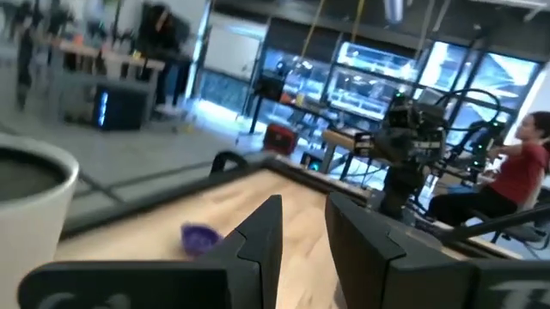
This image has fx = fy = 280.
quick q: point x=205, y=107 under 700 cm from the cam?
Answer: Yes
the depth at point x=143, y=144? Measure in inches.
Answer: Approx. 119.8 in
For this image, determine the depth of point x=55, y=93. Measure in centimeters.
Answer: Approx. 303.4 cm
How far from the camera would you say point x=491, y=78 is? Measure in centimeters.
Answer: Approx. 330.4 cm
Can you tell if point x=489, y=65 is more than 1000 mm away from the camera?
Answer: Yes
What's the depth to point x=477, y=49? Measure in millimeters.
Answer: Approx. 3432 mm
